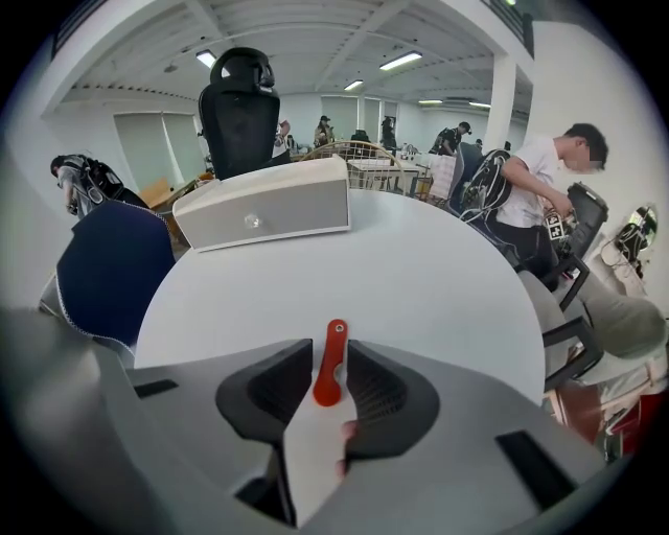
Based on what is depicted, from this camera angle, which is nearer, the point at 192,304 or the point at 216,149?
the point at 192,304

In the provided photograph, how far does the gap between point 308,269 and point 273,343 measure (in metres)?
0.082

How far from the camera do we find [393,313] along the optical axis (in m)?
0.125

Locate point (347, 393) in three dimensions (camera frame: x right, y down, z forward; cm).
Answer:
(0.9, 8.7, 8.8)

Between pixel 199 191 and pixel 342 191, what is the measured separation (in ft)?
0.771

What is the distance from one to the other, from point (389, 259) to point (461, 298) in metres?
0.085

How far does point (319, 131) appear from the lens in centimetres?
300.8

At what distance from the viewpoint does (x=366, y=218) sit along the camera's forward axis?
0.232 metres

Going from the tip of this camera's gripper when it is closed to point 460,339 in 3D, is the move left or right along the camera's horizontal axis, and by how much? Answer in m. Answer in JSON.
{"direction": "right", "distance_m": 0.111}

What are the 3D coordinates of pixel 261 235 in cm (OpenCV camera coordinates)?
(-9.3, -3.7, 19.2)

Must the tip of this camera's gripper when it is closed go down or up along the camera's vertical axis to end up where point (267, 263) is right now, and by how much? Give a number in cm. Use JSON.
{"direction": "up", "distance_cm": 5.4}

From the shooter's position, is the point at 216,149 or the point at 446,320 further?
the point at 216,149

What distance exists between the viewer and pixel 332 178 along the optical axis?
155 mm

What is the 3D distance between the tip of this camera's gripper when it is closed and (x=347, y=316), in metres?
0.030

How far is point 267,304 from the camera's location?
0.457ft

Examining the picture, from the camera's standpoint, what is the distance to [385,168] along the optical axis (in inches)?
51.96

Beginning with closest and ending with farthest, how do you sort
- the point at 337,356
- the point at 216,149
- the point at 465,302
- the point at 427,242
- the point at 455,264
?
the point at 337,356, the point at 465,302, the point at 455,264, the point at 427,242, the point at 216,149

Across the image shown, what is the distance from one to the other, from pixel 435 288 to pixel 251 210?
0.712ft

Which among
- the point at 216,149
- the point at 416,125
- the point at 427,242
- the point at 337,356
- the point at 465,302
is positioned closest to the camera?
the point at 337,356

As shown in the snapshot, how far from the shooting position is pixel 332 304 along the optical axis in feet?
0.446

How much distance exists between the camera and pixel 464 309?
0.390 feet

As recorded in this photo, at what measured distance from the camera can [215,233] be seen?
0.183 metres

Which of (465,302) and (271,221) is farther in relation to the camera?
(271,221)

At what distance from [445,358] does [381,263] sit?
107 millimetres

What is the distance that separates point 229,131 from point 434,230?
2.071 ft

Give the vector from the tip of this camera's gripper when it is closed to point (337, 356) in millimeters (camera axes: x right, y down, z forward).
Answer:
(10, 12, -4)

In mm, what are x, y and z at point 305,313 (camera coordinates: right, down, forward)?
(-24, 43, 131)
